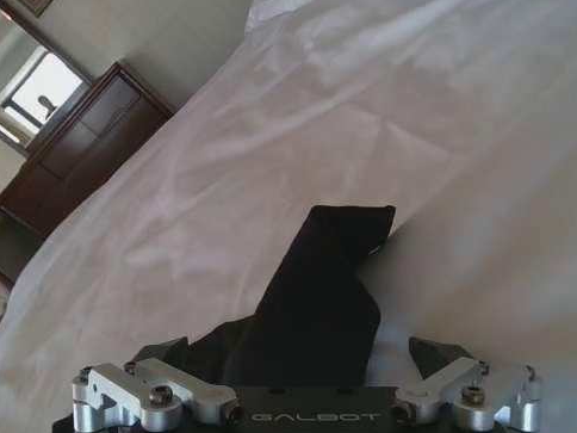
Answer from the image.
How much greater is the camera distance to the point at (217,91) than to the point at (410,82)?

approx. 60.4 cm

What distance separates the point at (410,82) from the point at (252,252)?

approx. 19.7 cm

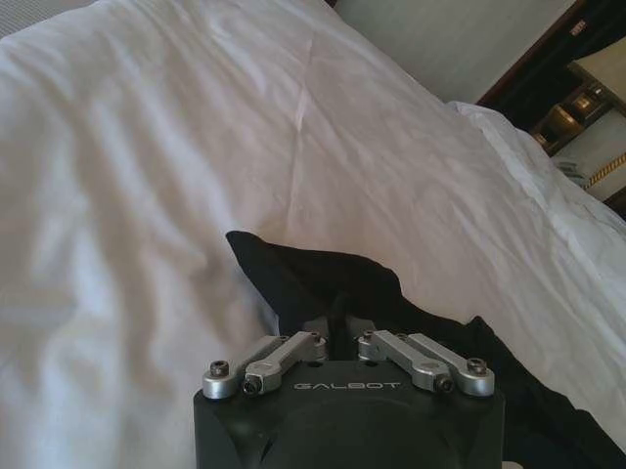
How much greater is the camera distance to the point at (596,124) than to the point at (162,450)?

approx. 209.0 cm

What distance separates the T-shirt at (323,278) from the point at (255,114)?

approx. 25.6 cm

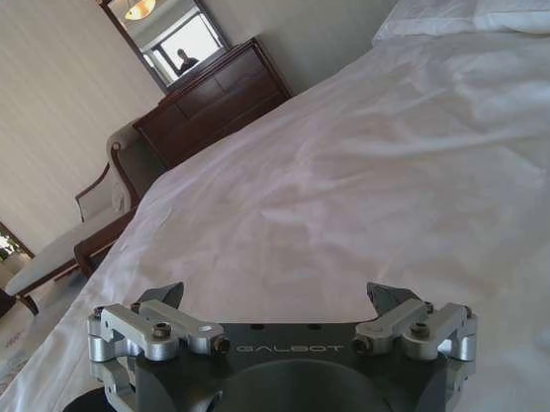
What distance separates the point at (46,89) from the dark dresser at (214,95)?

approx. 167.6 cm

